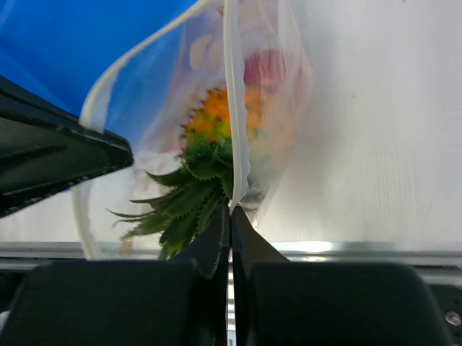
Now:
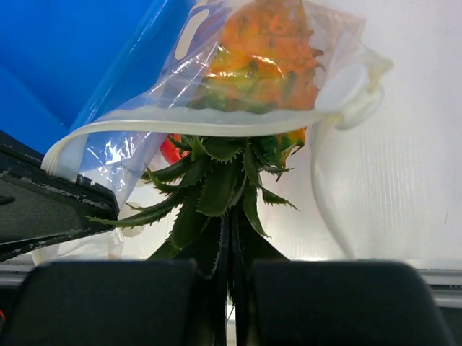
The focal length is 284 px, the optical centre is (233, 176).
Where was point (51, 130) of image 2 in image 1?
hidden
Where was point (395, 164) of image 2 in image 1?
[385, 157]
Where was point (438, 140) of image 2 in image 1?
[423, 135]
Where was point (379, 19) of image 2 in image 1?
[371, 26]
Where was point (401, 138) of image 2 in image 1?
[390, 133]
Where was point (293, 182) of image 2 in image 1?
[293, 173]
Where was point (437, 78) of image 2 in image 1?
[423, 80]
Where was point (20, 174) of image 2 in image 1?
moved
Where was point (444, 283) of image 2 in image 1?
[427, 263]
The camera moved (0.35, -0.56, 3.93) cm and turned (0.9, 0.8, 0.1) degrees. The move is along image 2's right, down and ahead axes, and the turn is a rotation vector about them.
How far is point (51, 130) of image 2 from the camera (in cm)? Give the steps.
Same point in image 1: hidden, so can't triangulate
Estimated depth ≈ 39.3 cm
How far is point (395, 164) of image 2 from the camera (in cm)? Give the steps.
Same point in image 1: (385, 157)
Lens distortion: small
With the camera's turn undone = (385, 157) rotated by (-0.9, -0.8, -0.1) degrees = (380, 161)
Disparity in x = 380 - 395 = -15 px
Pixels from centre = 380 - 233 = 147 px
Depth = (focal length · move right - pixels from centre · move ahead) / disparity = (284 · 0.35 - 147 · 3.93) / (-15) = (99.4 - 577.71) / (-15) = -478.31 / (-15) = 31.9 cm
